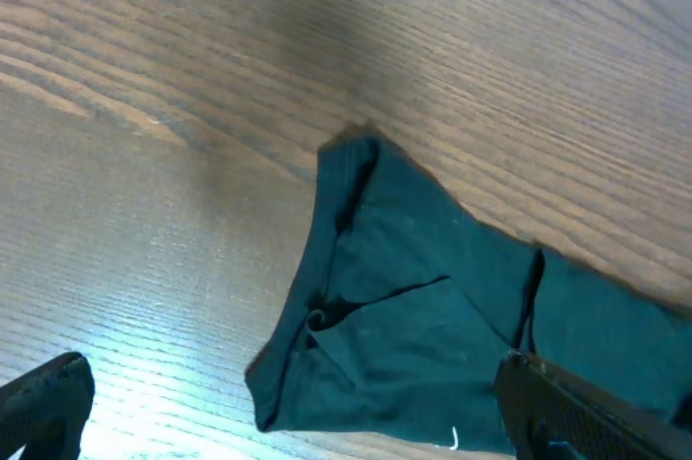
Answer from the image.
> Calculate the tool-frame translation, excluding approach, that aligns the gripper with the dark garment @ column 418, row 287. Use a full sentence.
In the gripper's frame, pointing the fingers straight at the dark garment @ column 418, row 287 calls for a shift of 8.4 cm right and 10.0 cm down.
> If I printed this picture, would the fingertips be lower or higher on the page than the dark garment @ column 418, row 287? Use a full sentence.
The fingertips are lower in the picture.
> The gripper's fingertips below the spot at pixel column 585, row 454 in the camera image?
No.
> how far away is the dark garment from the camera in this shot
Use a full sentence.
The dark garment is at a depth of 29.8 cm.
